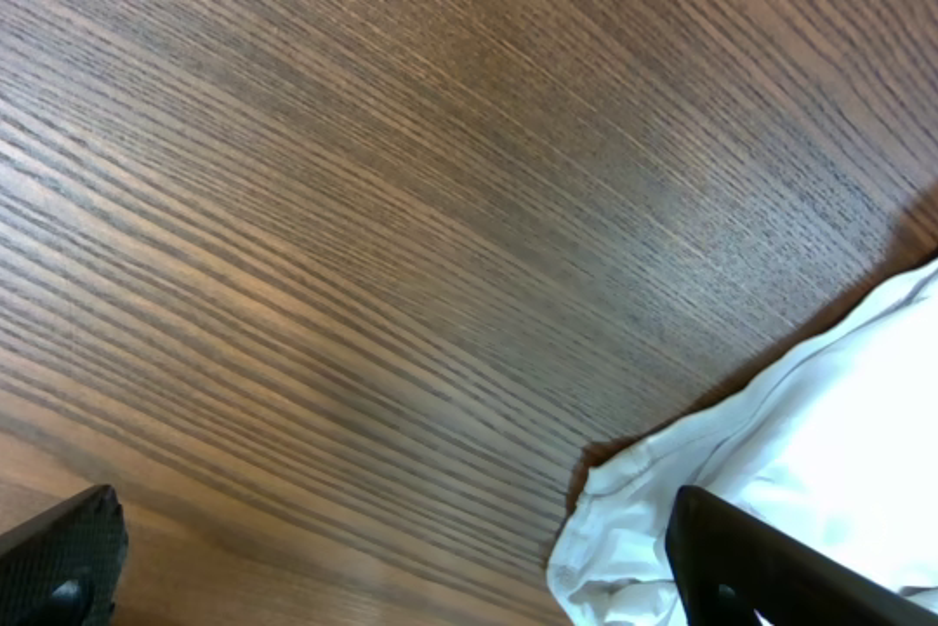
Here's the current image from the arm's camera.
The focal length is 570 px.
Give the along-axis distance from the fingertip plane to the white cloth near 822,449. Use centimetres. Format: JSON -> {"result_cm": 11.2}
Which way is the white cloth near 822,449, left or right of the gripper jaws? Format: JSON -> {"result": "right"}
